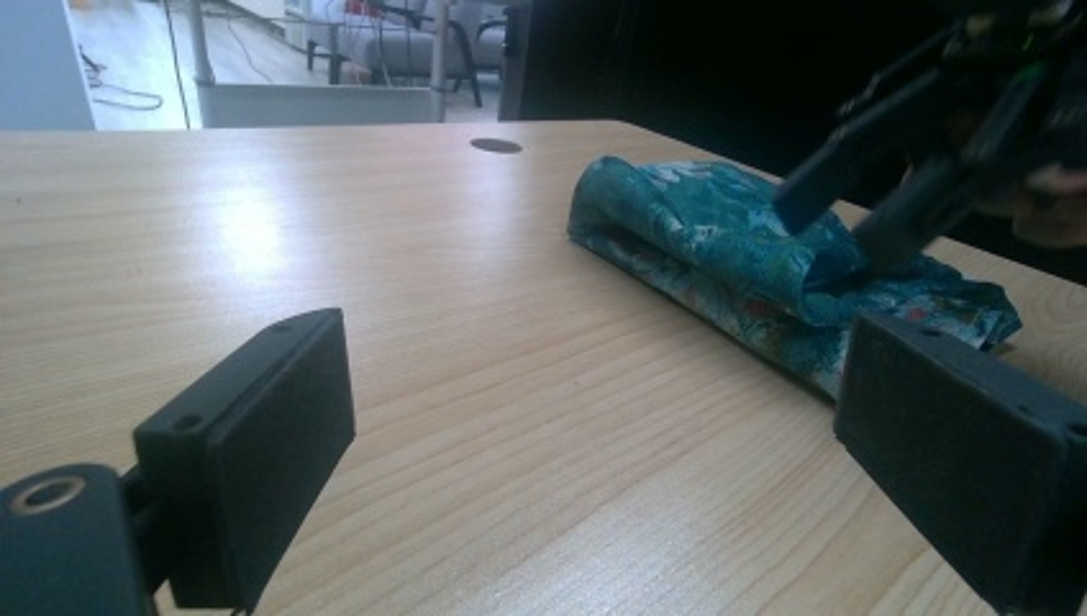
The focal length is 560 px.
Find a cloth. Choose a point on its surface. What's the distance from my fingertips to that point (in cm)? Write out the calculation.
Where the fingertips would meet: at (594, 340), depth ~ 11.2 cm
Cloth: at (716, 242), depth ~ 25.1 cm
Forward = object depth - fingertip depth = 25.1 - 11.2 = 13.9 cm
Right of the fingertips ~ 6.9 cm
Down from the fingertips ~ -3.6 cm
Straight-line distance = sqrt(forward**2 + right**2 + down**2) = sqrt(13.9**2 + 6.9**2 + (-3.6)**2) = 15.9 cm
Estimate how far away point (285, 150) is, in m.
0.42
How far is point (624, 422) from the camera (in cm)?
20.0
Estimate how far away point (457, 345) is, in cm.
22.8
